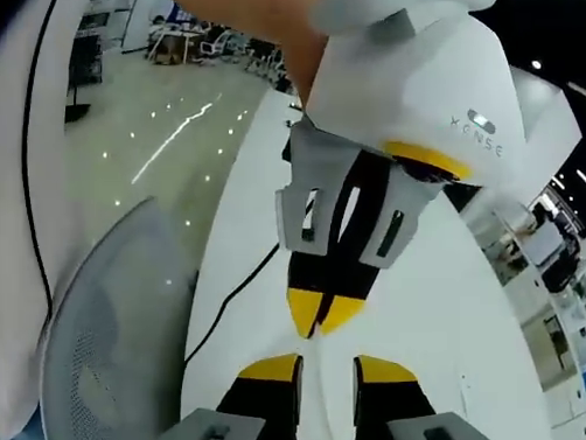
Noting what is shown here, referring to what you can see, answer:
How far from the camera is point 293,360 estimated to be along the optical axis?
0.09m

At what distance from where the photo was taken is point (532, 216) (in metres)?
1.65

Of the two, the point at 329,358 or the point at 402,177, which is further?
the point at 329,358

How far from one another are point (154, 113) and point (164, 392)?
355.2cm

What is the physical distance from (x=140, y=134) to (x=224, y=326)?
9.566ft

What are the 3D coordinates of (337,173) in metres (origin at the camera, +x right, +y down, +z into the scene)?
(0.022, -0.023, 0.119)

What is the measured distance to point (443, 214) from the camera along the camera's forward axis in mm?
1062

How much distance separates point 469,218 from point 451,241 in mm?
2022

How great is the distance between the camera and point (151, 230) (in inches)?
12.27

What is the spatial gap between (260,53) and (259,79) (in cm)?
66.4

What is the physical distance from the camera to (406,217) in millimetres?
123

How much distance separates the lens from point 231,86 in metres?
4.20

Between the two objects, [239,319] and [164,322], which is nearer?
[164,322]

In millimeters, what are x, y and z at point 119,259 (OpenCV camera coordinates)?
(-217, 43, 248)

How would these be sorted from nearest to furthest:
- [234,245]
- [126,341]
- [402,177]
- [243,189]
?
[402,177] < [126,341] < [234,245] < [243,189]

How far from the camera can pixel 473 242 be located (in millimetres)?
1005

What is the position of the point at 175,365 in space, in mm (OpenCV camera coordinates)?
(-182, 208, 288)

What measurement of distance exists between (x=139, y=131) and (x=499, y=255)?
16.351 ft

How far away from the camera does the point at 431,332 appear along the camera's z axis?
1.581ft

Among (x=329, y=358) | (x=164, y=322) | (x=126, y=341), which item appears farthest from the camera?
(x=329, y=358)

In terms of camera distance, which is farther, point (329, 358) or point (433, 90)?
point (329, 358)

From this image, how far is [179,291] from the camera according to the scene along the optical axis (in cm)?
36.0

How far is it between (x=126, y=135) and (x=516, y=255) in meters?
5.17
